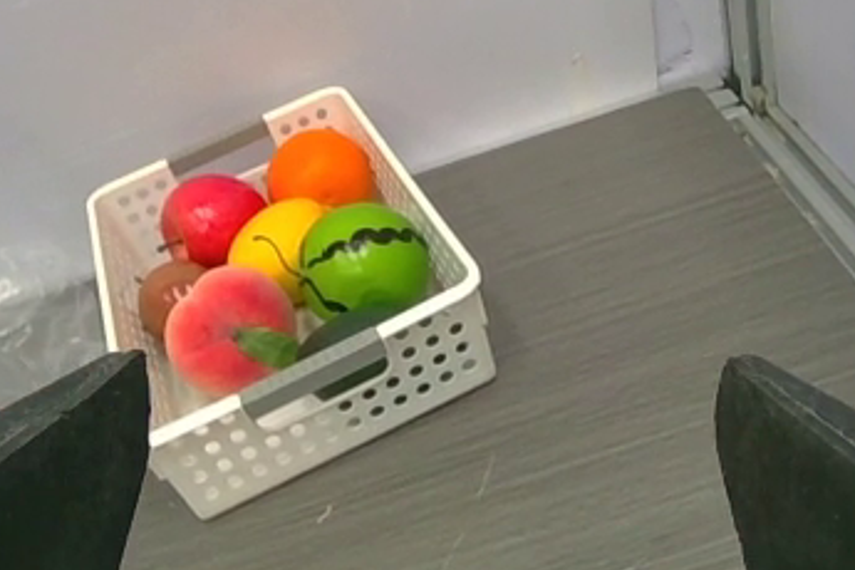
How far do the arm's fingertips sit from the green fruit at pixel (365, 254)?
44.3 cm.
